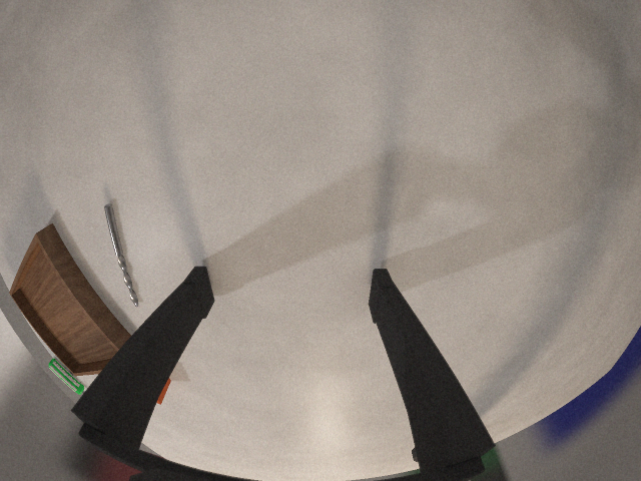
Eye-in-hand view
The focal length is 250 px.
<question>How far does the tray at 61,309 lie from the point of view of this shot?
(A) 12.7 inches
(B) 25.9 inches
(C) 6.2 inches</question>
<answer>(C) 6.2 inches</answer>
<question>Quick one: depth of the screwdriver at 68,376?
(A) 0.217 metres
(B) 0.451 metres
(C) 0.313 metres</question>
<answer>(A) 0.217 metres</answer>
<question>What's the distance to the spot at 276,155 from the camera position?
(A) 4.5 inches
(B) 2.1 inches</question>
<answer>(A) 4.5 inches</answer>
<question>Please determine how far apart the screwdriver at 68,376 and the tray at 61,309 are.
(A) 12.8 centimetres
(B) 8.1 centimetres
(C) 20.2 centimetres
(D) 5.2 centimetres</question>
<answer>(C) 20.2 centimetres</answer>
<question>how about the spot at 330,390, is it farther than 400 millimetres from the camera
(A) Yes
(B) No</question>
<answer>(B) No</answer>
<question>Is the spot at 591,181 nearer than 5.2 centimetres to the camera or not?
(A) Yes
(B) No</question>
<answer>(B) No</answer>
